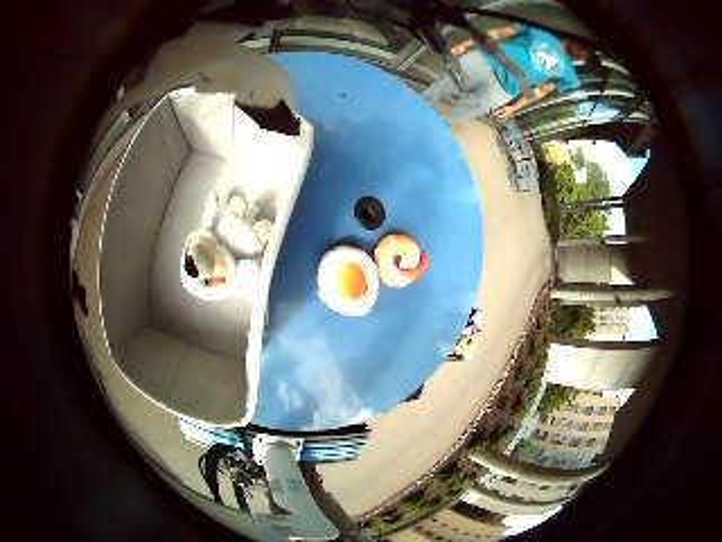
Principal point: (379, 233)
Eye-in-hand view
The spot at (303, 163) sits 138mm from the camera.
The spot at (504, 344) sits 2783mm from the camera.
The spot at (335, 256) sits 267mm from the camera.
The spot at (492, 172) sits 2537mm from the camera.
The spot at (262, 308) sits 119mm from the camera.
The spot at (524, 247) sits 3345mm from the camera.
